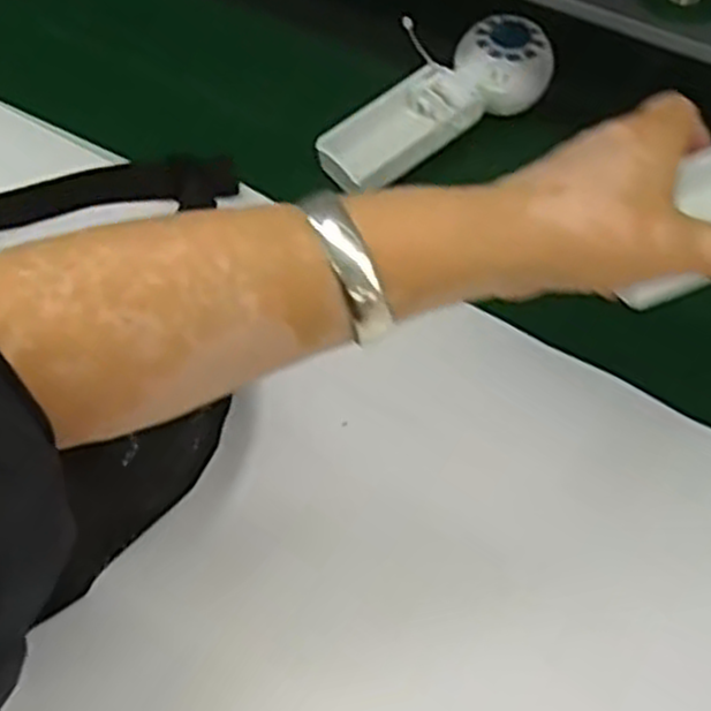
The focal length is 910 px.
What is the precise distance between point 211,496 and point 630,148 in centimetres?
26.3

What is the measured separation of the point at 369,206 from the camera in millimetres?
326

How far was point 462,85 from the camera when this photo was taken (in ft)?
1.99

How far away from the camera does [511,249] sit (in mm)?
325

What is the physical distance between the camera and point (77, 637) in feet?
1.40

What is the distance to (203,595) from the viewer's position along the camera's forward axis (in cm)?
45.9

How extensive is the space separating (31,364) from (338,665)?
248 millimetres

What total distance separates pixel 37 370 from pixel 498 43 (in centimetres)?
42.1

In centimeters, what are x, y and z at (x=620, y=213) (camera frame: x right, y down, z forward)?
(9.2, -5.0, 32.7)

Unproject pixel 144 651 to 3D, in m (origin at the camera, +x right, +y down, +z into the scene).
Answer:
(-0.104, 0.143, 0.442)

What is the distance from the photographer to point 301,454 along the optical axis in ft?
1.58

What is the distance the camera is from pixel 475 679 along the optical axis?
46.4 cm

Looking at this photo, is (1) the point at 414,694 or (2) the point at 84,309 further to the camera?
(1) the point at 414,694

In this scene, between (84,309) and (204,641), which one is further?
(204,641)

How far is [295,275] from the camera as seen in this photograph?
12.42 inches

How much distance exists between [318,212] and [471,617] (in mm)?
245

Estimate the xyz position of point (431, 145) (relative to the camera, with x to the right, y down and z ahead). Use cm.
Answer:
(4.8, -13.8, 60.1)

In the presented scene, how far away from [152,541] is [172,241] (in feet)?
0.66

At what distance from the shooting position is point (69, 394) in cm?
31.0

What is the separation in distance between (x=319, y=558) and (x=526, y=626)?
109 mm
